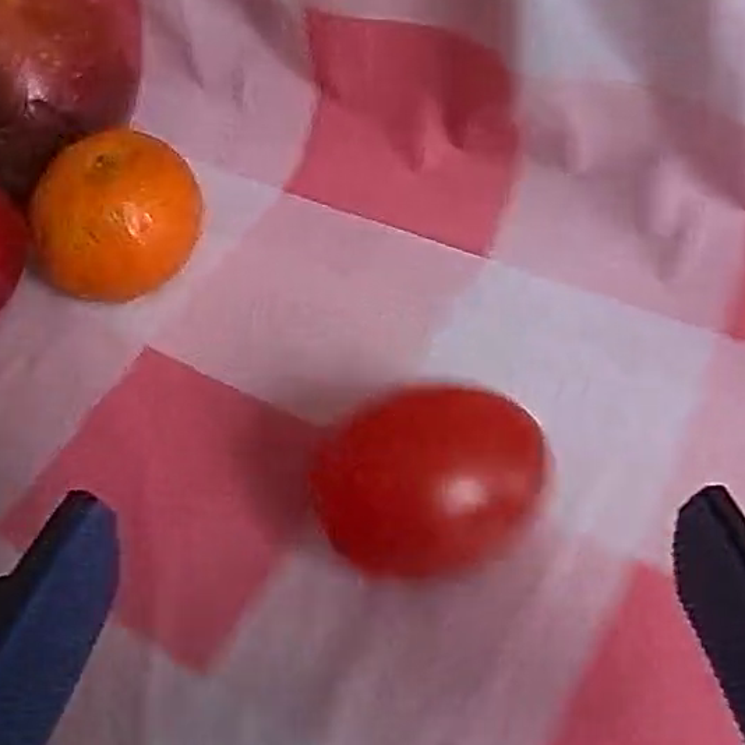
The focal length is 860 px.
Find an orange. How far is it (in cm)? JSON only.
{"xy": [119, 196], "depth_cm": 18.1}
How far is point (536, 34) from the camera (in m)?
0.165
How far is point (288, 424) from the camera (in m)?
0.172
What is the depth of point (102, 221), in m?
0.180
